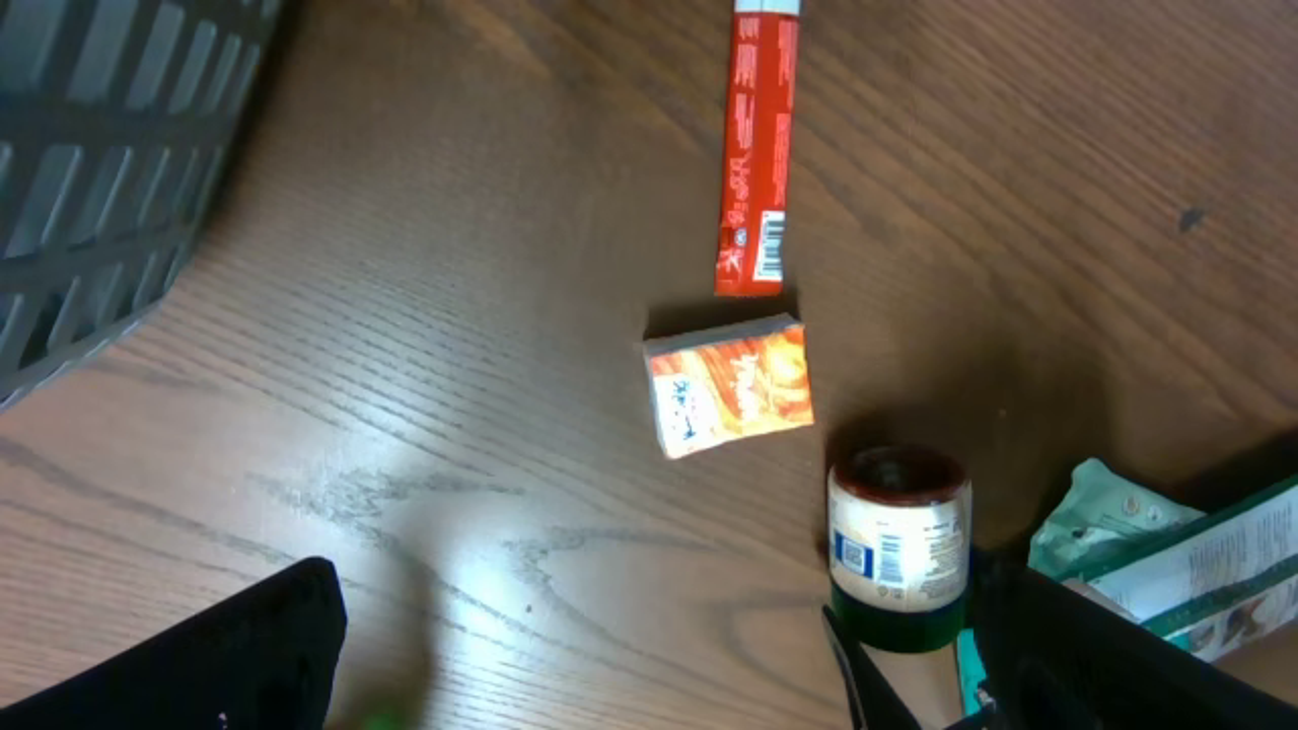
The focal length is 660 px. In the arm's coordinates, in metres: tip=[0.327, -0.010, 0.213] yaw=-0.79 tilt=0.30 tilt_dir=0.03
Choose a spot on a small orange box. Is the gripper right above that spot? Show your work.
Small orange box: at (727, 372)
Spot straight below the gripper: (553, 326)
Gap right in the image ≈ 0.074 m
Gap up in the image ≈ -0.017 m
Image right, in the arm's axes = (cos(yaw), sin(yaw)) = (cos(-0.79), sin(-0.79)) = (0.704, -0.710)
Image up, in the arm's axes = (-sin(yaw), cos(yaw)) = (0.710, 0.704)
Move = gap right · image right + gap up · image up = 0.074 · (0.704, -0.710) + (-0.017) · (0.710, 0.704) = (0.040, -0.065) m
Target = tip + move = (0.327, -0.010) + (0.040, -0.065) = (0.367, -0.075) m
Distance to move = √(0.040² + (-0.065)²) = 0.076 m
Lined up (within 0.02 m)? 0.076 ≥ 0.02, so no
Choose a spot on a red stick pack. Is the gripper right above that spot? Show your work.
Red stick pack: at (763, 37)
Spot straight below the gripper: (553, 326)
Gap right in the image ≈ 0.093 m
Gap up in the image ≈ 0.126 m
Image right, in the arm's axes = (cos(yaw), sin(yaw)) = (cos(-0.79), sin(-0.79)) = (0.704, -0.710)
Image up, in the arm's axes = (-sin(yaw), cos(yaw)) = (0.710, 0.704)
Move = gap right · image right + gap up · image up = 0.093 · (0.704, -0.710) + 0.126 · (0.710, 0.704) = (0.155, 0.023) m
Target = tip + move = (0.327, -0.010) + (0.155, 0.023) = (0.482, 0.013) m
Distance to move = √(0.155² + 0.023²) = 0.157 m
Lined up (within 0.02 m)? 0.157 ≥ 0.02, so no
